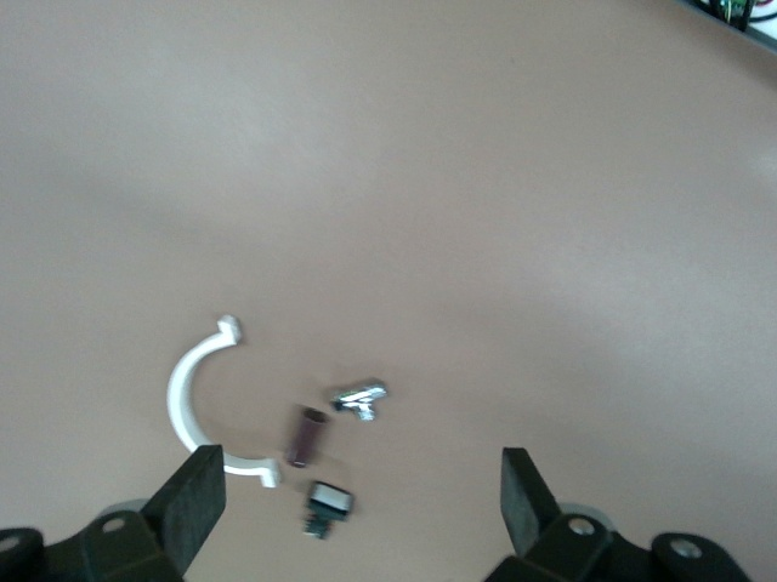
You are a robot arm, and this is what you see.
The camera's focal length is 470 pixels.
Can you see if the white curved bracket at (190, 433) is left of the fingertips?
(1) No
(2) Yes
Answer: (2) Yes
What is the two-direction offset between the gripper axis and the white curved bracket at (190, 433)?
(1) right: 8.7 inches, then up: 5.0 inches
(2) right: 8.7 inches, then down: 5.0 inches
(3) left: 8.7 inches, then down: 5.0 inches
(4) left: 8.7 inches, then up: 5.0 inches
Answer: (3) left: 8.7 inches, then down: 5.0 inches
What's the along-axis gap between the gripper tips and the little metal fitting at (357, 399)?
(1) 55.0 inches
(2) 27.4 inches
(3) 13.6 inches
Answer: (3) 13.6 inches
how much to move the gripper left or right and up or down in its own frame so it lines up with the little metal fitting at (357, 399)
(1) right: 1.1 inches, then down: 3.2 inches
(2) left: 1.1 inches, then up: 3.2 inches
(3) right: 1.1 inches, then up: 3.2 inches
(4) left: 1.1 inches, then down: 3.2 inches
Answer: (4) left: 1.1 inches, then down: 3.2 inches
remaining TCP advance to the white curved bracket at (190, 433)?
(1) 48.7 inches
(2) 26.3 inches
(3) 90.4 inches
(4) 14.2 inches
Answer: (4) 14.2 inches
